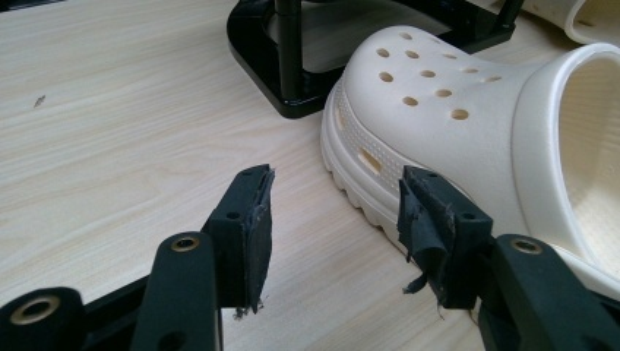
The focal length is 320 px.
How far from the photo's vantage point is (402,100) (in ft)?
0.550

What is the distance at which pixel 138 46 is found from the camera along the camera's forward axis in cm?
32.2

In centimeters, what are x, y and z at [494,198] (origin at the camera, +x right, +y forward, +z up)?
(7.3, 12.6, -0.9)

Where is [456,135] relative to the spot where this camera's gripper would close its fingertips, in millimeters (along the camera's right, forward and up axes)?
(55, 26, 25)

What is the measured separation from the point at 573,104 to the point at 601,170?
35 millimetres

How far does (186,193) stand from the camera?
0.203m

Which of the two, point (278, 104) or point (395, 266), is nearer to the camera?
point (395, 266)

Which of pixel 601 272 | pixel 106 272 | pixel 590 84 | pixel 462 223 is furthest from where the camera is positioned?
pixel 106 272

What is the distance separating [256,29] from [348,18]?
114 millimetres

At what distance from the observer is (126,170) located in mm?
215

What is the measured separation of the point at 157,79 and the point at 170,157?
0.102 m

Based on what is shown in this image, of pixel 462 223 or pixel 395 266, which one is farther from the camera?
pixel 395 266

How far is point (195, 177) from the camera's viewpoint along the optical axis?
212mm

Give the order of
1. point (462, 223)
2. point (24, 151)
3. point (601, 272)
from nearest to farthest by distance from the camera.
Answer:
point (462, 223) < point (601, 272) < point (24, 151)

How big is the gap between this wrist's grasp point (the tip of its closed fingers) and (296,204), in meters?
0.087

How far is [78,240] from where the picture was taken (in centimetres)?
18.2

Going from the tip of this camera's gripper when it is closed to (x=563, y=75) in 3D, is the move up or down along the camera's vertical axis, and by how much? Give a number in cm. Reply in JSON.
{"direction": "up", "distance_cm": 4.5}

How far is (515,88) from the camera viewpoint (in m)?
0.132

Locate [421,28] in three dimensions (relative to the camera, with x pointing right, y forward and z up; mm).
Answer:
(123, 347, 162)

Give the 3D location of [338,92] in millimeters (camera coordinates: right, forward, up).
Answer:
(18, 204, 53)

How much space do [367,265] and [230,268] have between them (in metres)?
0.113

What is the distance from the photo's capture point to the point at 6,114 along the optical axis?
0.831ft

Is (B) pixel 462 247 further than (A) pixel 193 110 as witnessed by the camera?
No

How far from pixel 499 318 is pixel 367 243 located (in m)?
0.113

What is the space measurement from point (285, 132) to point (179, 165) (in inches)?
3.13

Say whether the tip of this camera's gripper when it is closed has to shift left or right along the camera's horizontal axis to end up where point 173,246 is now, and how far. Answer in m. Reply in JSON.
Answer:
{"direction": "left", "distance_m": 0.039}

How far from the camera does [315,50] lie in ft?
1.035
